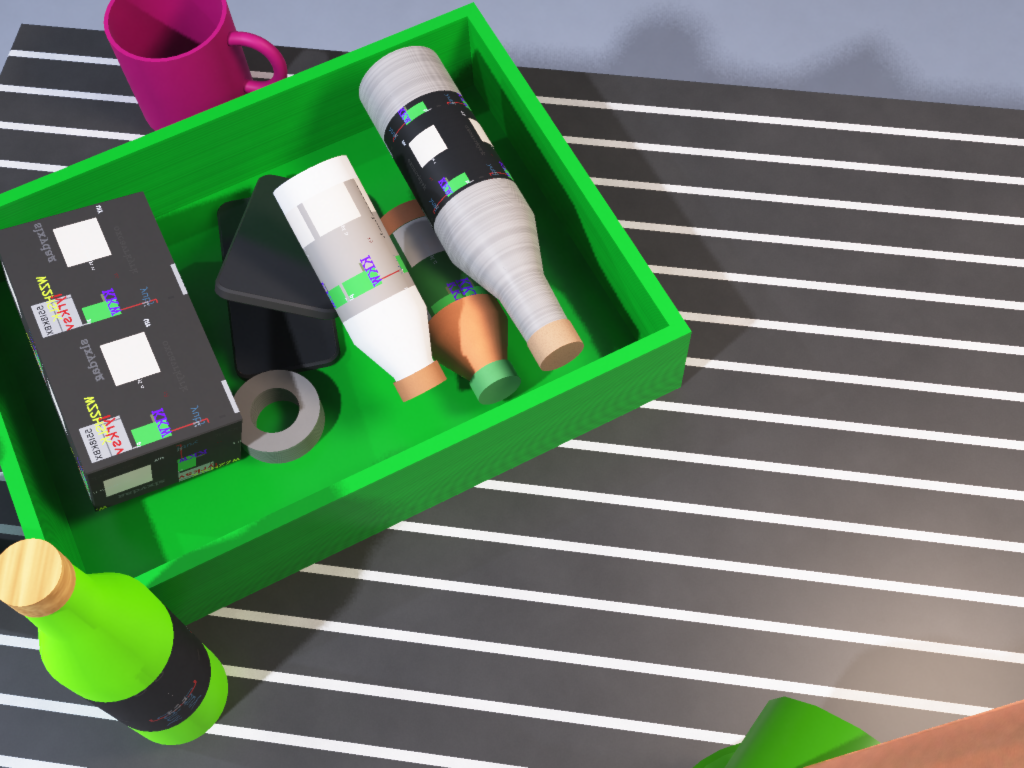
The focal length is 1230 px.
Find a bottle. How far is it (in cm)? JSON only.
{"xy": [454, 308], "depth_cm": 77.6}
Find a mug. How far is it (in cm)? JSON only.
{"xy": [188, 72], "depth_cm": 85.1}
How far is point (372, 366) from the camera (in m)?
0.82
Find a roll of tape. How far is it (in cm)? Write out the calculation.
Pixel: (294, 435)
Opposite edges: (273, 370), (287, 461)
Apparent size = √((287 − 273)² + (461 − 370)²) = 92 px
Real size ≈ 6.2 cm
Depth = focal length × real size / apparent size = 1230 × 6.2 / 92 = 82.9 cm
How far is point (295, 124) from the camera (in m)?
0.87
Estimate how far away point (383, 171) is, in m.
0.89
